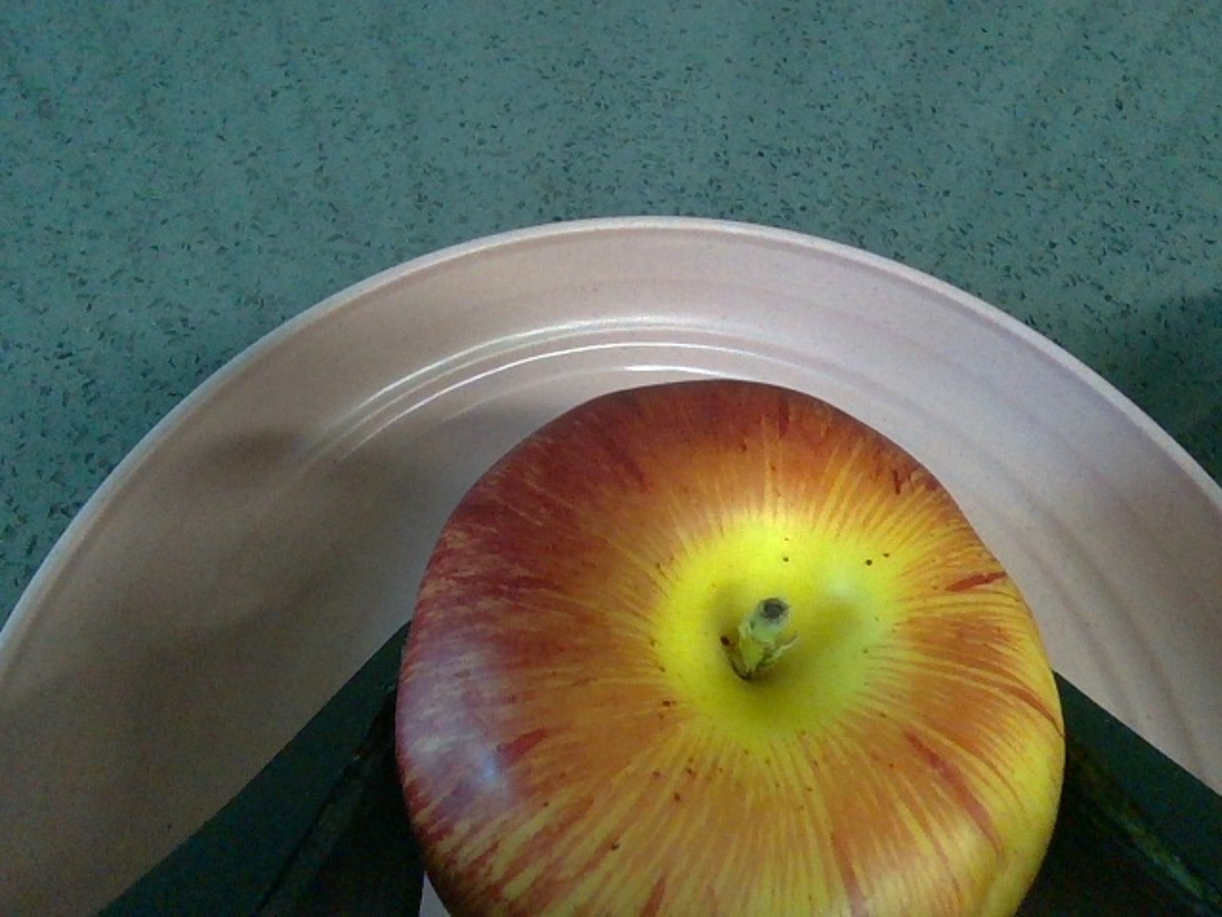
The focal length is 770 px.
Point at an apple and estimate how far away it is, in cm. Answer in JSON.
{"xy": [728, 669], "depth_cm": 7.0}
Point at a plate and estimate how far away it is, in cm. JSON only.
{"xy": [243, 558], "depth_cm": 12.4}
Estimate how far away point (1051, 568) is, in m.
0.135
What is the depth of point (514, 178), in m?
0.199
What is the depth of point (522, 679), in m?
0.066
